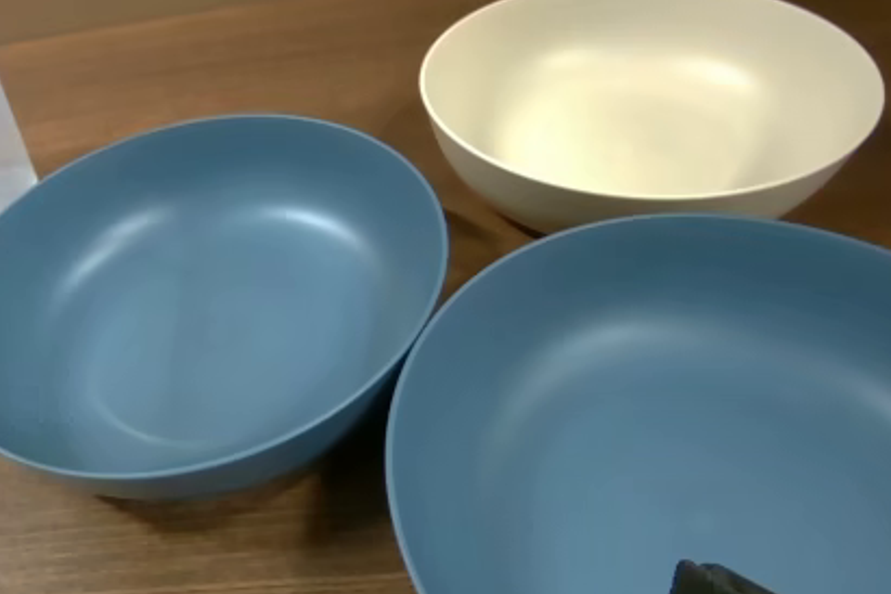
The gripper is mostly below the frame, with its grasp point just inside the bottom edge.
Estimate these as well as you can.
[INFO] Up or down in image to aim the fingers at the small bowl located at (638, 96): Up.
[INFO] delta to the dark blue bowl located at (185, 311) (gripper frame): Left by 77 millimetres, down by 53 millimetres, forward by 225 millimetres.
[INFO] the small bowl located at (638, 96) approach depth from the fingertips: 346 millimetres.
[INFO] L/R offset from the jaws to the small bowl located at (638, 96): Right by 161 millimetres.
